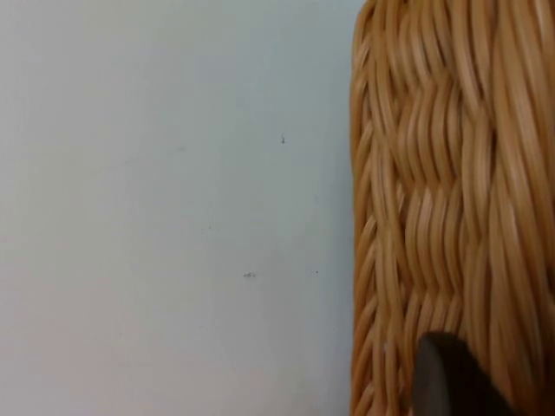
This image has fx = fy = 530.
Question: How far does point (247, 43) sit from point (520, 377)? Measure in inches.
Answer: 8.2 inches

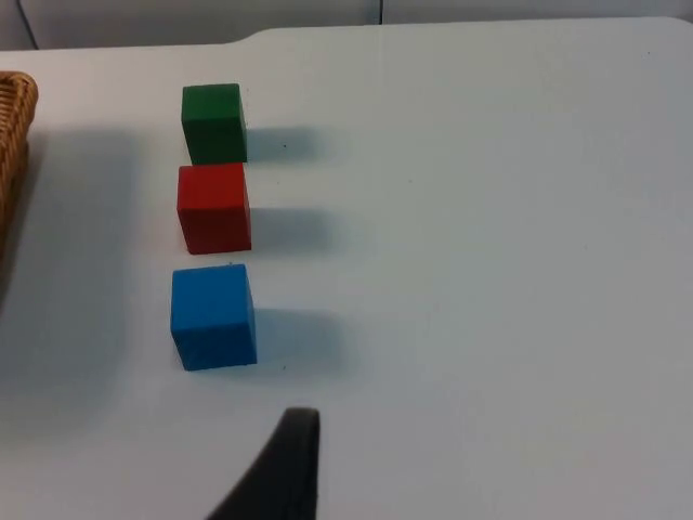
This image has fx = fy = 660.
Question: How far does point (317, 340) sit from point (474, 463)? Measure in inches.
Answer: 5.3 inches

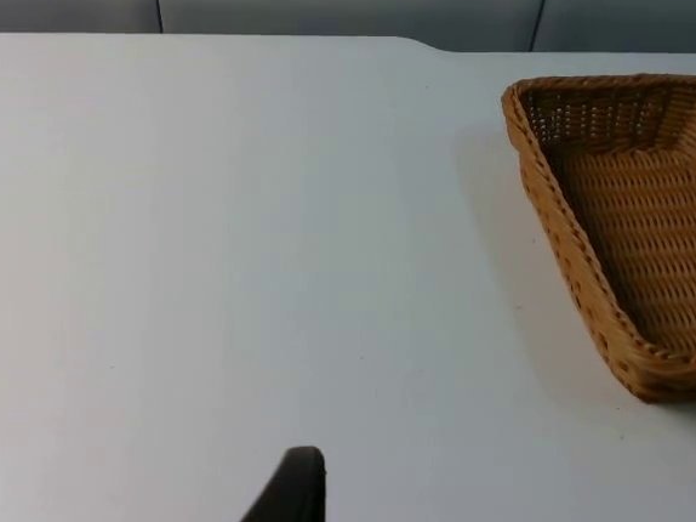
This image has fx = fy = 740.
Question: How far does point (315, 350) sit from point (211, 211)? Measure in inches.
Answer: 6.3 inches

